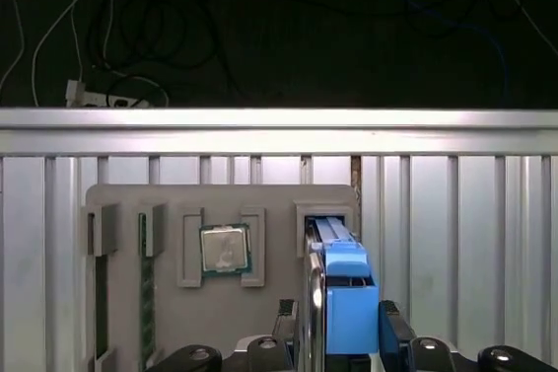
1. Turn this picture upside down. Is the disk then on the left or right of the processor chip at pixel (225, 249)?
Left
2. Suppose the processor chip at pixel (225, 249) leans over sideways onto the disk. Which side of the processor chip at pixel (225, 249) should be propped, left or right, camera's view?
Right
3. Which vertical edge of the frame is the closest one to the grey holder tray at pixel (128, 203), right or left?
Left
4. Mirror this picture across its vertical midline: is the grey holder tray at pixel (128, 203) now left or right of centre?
Right
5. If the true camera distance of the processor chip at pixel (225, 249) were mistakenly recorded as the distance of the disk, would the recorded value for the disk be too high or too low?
Too high
